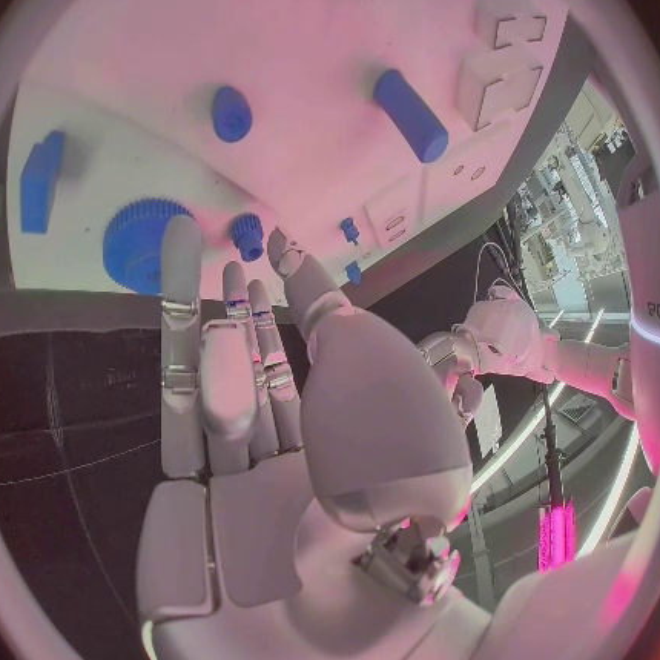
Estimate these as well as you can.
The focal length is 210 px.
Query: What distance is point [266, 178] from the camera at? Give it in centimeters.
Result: 10.6
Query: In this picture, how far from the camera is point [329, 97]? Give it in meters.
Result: 0.074
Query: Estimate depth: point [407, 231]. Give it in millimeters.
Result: 280
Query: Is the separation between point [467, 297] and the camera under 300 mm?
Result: no
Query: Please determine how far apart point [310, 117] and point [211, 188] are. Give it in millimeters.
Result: 61
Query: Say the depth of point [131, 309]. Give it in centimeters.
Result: 13.3
